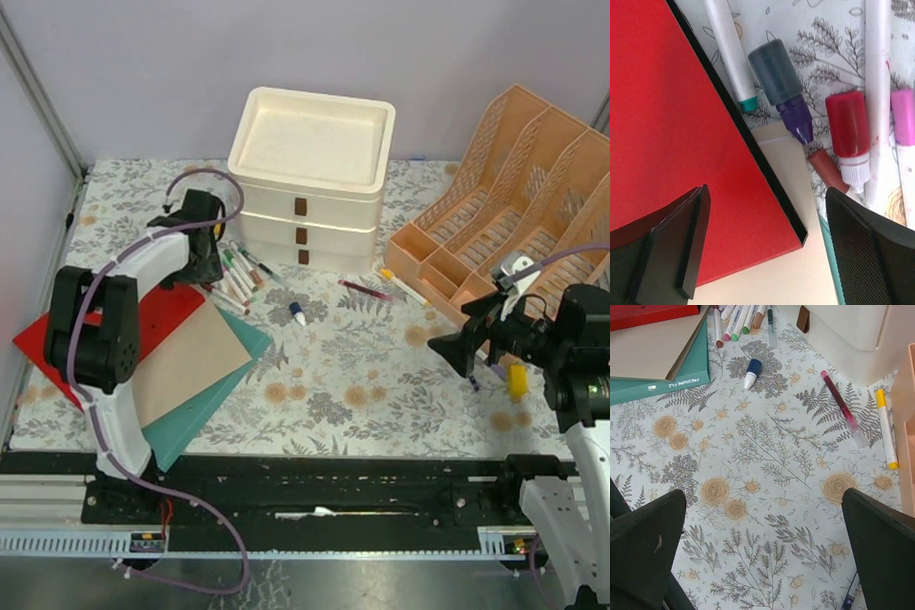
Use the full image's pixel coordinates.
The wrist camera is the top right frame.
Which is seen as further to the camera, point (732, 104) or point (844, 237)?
point (732, 104)

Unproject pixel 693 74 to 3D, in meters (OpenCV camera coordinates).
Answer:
(-0.037, -0.042, 0.149)

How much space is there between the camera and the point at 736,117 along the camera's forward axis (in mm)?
157

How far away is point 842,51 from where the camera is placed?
0.491 feet

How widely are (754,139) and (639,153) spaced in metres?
0.071

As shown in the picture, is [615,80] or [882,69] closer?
[882,69]

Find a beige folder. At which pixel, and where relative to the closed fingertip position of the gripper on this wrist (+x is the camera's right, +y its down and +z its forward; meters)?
(779,273), offset (0.009, 0.062, 0.035)

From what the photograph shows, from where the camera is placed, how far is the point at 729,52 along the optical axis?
15.2 cm

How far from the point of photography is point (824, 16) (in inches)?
5.75

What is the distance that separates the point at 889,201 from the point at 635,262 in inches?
5.73

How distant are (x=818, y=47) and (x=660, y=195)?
0.129m

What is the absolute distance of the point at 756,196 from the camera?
0.154 meters

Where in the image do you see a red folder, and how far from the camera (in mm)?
(614, 115), 169 mm

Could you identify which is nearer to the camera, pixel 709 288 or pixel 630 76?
pixel 630 76

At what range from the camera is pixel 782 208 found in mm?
153

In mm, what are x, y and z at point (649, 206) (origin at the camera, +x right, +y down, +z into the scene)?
(-72, 35, 176)

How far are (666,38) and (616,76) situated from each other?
40mm

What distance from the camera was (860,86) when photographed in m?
0.153

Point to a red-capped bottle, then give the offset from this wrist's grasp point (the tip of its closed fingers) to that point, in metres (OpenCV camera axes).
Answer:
(848, 128), offset (0.043, -0.033, -0.005)

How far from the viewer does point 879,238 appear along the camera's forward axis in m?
0.076
